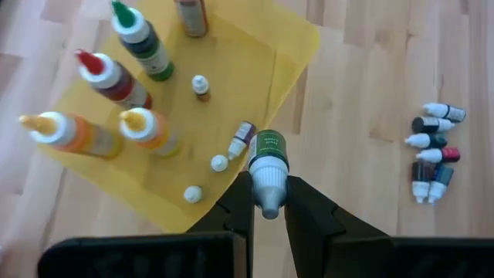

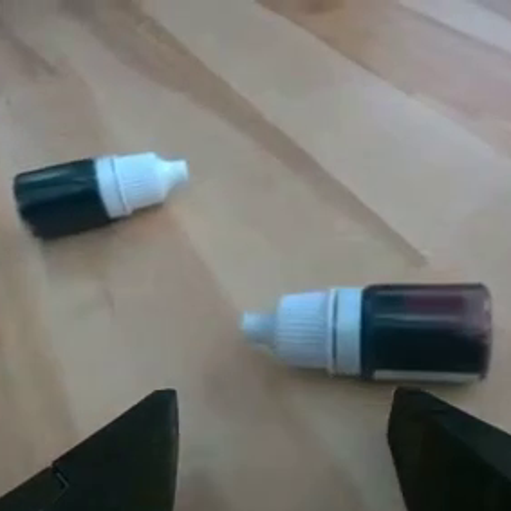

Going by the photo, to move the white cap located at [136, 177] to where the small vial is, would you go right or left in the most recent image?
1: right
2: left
1
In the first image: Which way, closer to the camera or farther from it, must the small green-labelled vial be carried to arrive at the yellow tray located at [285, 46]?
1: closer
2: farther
2
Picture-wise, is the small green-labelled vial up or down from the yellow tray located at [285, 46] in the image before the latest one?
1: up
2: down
2
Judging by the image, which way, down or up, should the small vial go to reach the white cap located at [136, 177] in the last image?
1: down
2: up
2
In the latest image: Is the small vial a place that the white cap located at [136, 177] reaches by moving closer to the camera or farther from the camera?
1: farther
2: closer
2
